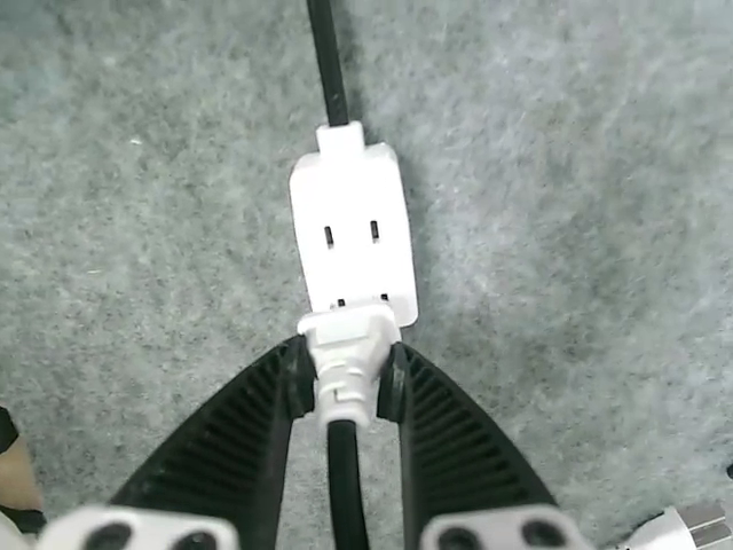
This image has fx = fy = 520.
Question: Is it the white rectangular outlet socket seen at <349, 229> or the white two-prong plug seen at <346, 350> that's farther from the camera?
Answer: My answer is the white rectangular outlet socket.

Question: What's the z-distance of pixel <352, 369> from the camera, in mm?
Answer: Approximately 123 millimetres.

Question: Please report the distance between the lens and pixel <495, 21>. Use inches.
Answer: About 6 inches from the camera.

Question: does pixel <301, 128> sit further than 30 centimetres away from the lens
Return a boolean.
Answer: False

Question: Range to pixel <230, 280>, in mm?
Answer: I'd estimate 176 millimetres.

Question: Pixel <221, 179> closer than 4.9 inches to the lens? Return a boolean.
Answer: False

